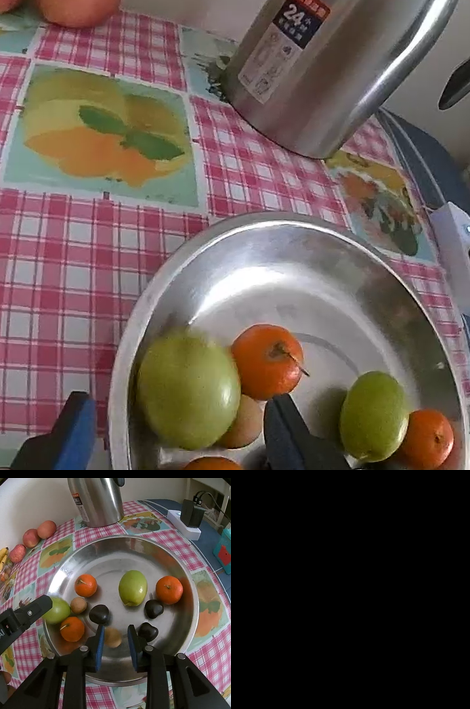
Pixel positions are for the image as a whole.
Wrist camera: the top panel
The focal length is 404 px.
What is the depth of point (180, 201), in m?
0.232
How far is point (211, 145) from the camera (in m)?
0.264
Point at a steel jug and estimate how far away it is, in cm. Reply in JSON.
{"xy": [360, 24], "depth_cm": 20.5}
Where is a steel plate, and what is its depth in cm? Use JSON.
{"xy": [274, 235], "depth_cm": 21.2}
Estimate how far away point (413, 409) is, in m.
0.230
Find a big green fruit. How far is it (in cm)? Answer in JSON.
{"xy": [187, 389], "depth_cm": 14.3}
